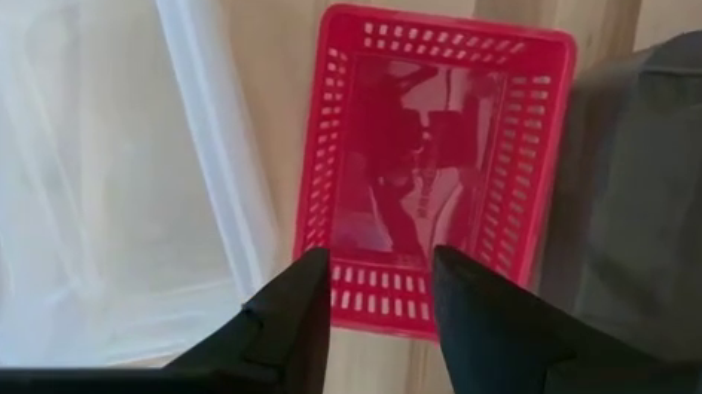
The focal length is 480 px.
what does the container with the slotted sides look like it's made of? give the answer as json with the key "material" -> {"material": "plastic"}
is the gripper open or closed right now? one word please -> open
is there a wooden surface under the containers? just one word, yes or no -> yes
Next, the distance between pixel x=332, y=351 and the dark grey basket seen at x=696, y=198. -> roughly 23.5 cm
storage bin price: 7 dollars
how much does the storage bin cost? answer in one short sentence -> the storage bin costs 7 dollars.
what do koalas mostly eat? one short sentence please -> koalas mostly eat eucalyptus leaves.
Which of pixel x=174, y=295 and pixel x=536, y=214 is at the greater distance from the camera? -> pixel x=174, y=295
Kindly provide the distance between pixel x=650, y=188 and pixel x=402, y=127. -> roughly 14.7 cm
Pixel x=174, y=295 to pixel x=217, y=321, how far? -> roughly 3.2 cm
